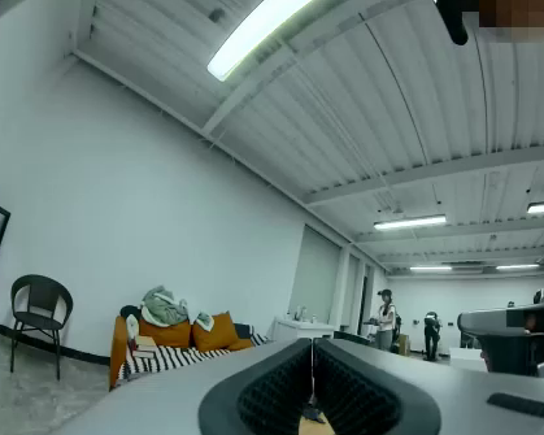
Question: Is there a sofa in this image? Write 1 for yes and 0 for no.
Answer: 1

